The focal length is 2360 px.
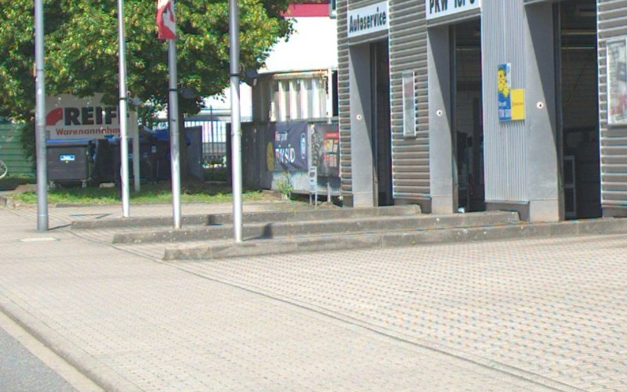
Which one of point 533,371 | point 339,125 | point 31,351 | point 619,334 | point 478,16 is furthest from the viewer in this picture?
point 339,125

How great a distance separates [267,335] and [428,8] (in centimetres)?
2216

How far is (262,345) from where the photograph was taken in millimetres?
16414

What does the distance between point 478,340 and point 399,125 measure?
27.0 m

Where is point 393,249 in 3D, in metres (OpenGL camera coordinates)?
(0.92, -0.61, -27.26)

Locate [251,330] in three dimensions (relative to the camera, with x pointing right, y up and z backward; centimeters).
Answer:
(-47, -100, -1776)

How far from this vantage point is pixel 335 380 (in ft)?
45.8

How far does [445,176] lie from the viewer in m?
38.1

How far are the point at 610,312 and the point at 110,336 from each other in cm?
370

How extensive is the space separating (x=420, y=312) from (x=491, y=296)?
50.5 inches

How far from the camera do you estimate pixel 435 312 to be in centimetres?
1820

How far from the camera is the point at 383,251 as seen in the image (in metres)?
26.7

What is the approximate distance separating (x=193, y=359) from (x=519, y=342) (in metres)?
2.16

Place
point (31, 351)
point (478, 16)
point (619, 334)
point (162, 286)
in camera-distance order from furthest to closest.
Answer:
point (478, 16) → point (162, 286) → point (31, 351) → point (619, 334)

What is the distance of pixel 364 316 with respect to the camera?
1845cm

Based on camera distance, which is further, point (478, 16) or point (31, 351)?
point (478, 16)

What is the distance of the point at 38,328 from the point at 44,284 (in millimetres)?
4405

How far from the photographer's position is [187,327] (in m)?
18.1

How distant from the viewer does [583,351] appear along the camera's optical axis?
587 inches

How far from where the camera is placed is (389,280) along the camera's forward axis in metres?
22.1

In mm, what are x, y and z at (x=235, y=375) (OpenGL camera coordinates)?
(-474, -1092, -14469)

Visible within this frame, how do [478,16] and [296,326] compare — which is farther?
[478,16]

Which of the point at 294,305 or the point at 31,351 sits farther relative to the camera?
the point at 294,305
